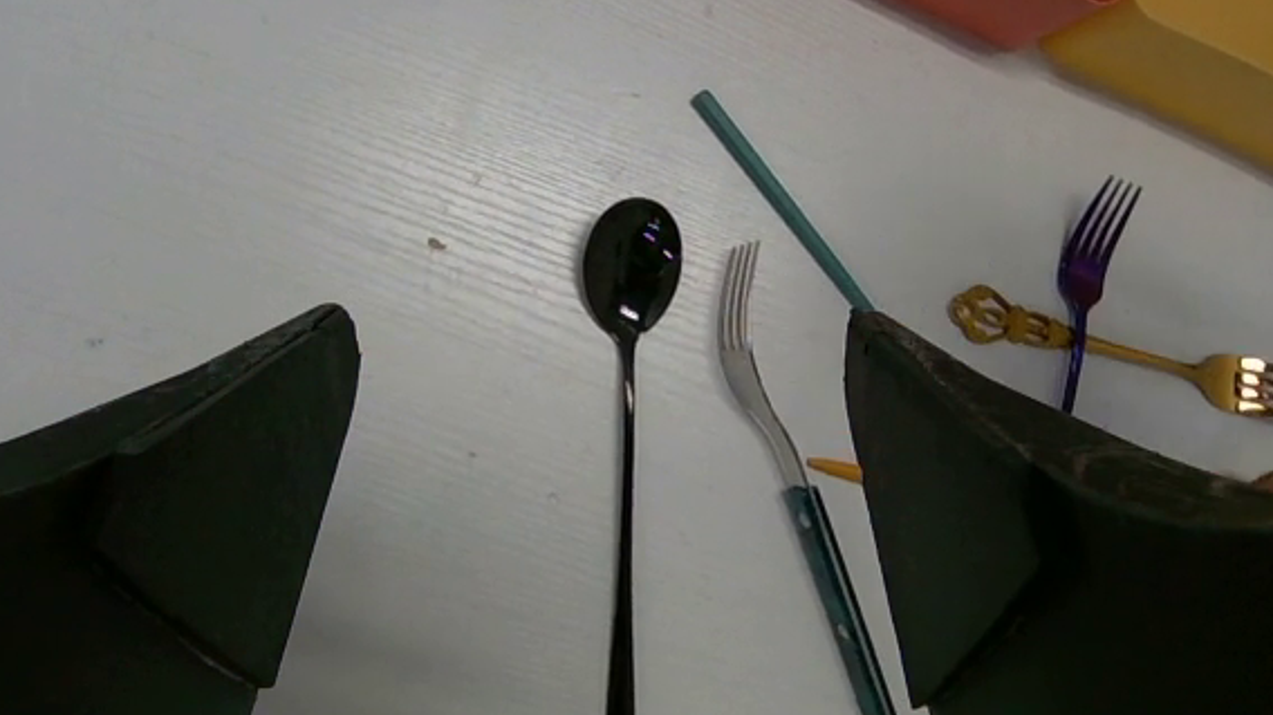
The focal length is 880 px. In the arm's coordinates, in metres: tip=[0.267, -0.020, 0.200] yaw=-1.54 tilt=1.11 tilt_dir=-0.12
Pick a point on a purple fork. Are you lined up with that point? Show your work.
Purple fork: pixel (1097, 236)
Going straight down, the gripper lands at: (468, 372)
Gap right in the picture: about 0.287 m
Gap up in the picture: about 0.065 m
Picture right, in the arm's axes = (cos(yaw), sin(yaw)) = (cos(-1.54), sin(-1.54)) = (0.031, -1.000)
Picture up, in the arm's axes = (-sin(yaw), cos(yaw)) = (1.000, 0.031)
Move = gap right * picture right + gap up * picture up = 0.287 * (0.031, -1.000) + 0.065 * (1.000, 0.031) = (0.074, -0.285) m
Target = tip + move = (0.267, -0.020) + (0.074, -0.285) = (0.341, -0.305) m
Distance to move = sqrt(0.074^2 + (-0.285)^2) = 0.294 m
Lined up (within 0.02 m)? 0.294 >= 0.02, so no
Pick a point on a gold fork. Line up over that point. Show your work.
Gold fork: pixel (1244, 386)
Going straight down, the gripper lands at: (468, 372)
Gap right in the picture: about 0.364 m
Gap up in the picture: about -0.003 m
Picture right, in the arm's axes = (cos(yaw), sin(yaw)) = (cos(-1.54), sin(-1.54)) = (0.031, -1.000)
Picture up, in the arm's axes = (-sin(yaw), cos(yaw)) = (1.000, 0.031)
Move = gap right * picture right + gap up * picture up = 0.364 * (0.031, -1.000) + (-0.003) * (1.000, 0.031) = (0.008, -0.364) m
Target = tip + move = (0.267, -0.020) + (0.008, -0.364) = (0.275, -0.384) m
Distance to move = sqrt(0.008^2 + (-0.364)^2) = 0.364 m
Lined up already (within 0.02 m)? 0.364 >= 0.02, so no
